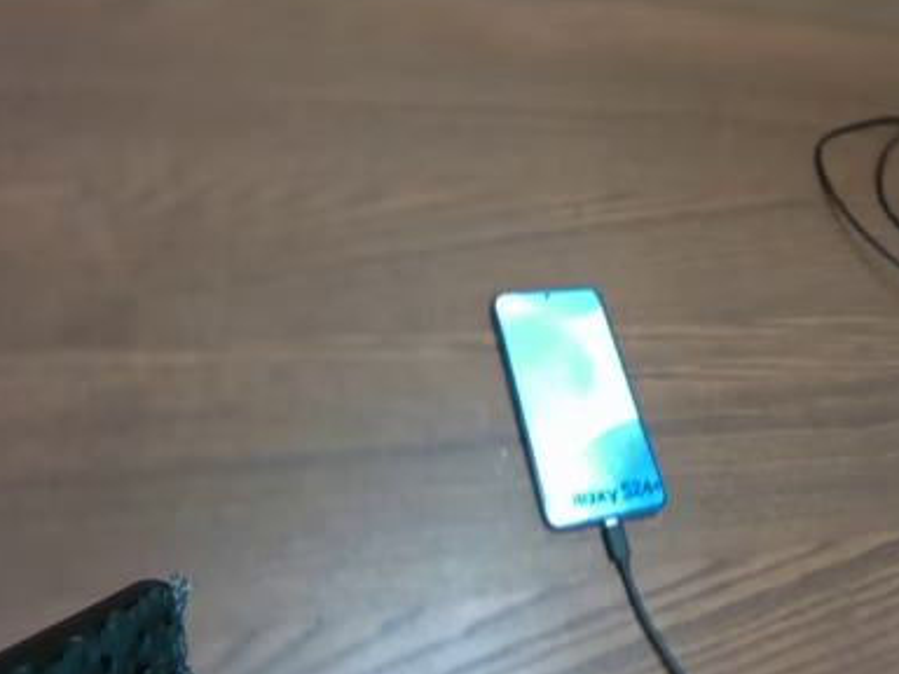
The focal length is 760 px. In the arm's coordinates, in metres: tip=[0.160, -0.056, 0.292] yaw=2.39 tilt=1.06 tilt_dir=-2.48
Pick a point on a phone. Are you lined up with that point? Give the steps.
Phone: pixel (593, 466)
Spot straight below the gripper: below the picture
Offset right in the picture ≈ 0.108 m
Offset up in the picture ≈ 0.166 m
Picture right, in the arm's axes = (cos(yaw), sin(yaw)) = (cos(2.39), sin(2.39)) = (-0.731, 0.683)
Picture up, in the arm's axes = (-sin(yaw), cos(yaw)) = (-0.683, -0.731)
Move = offset right * picture right + offset up * picture up = 0.108 * (-0.731, 0.683) + 0.166 * (-0.683, -0.731) = (-0.192, -0.048) m
Target = tip + move = (0.160, -0.056) + (-0.192, -0.048) = (-0.032, -0.104) m
Length of the move = sqrt((-0.192)^2 + (-0.048)^2) = 0.198 m
Lined up (within 0.02 m)? 0.198 >= 0.02, so no
